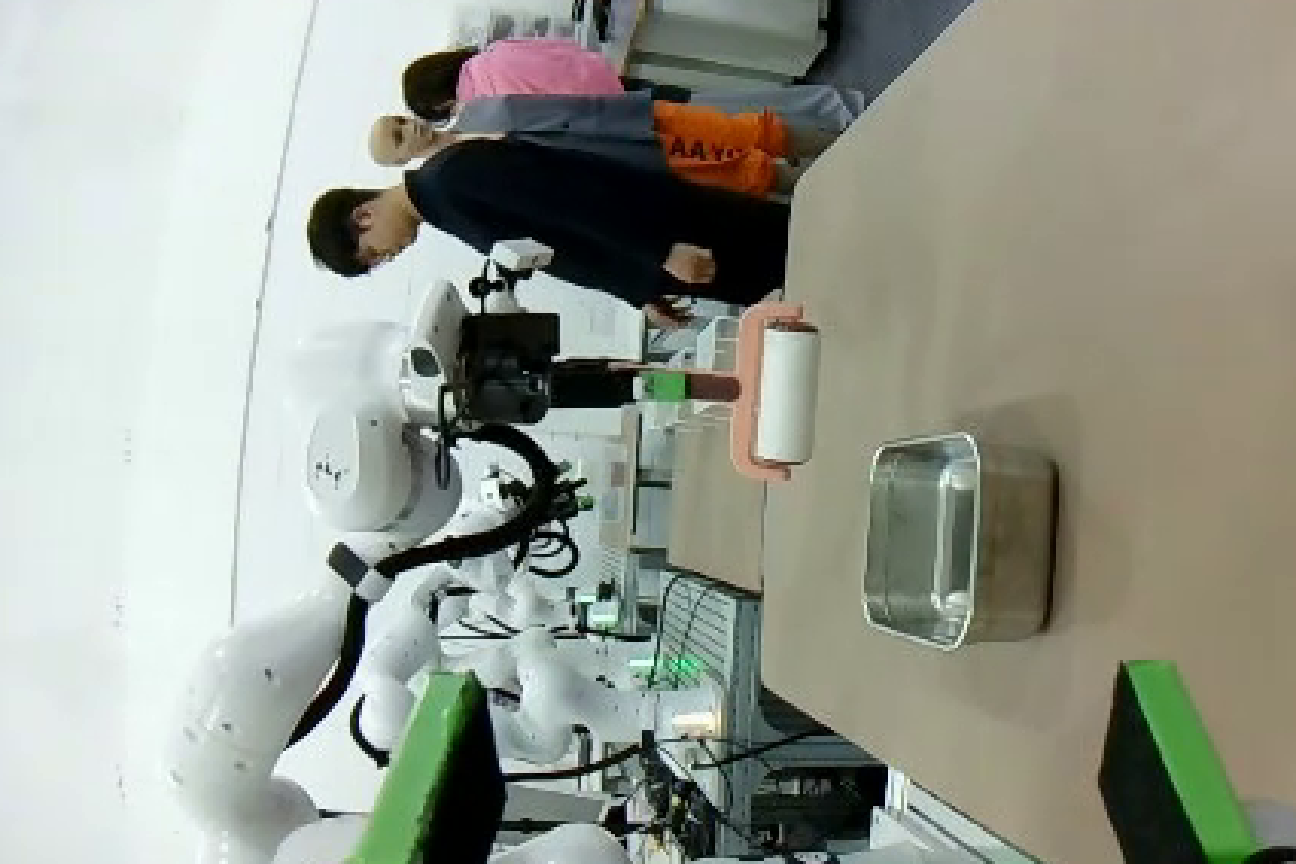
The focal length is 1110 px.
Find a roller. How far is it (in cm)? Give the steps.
Location: (774, 406)
Edges: (740, 388), (816, 395)
Span in the image = sqrt((816 - 740)^2 + (395 - 388)^2) = 76 px
True span: about 5.9 cm
Distance = focal length * true span / span in the image = 1110 * 5.9 / 76 = 86.2 cm
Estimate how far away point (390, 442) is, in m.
0.818
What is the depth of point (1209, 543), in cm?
49.1
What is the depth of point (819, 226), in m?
1.188
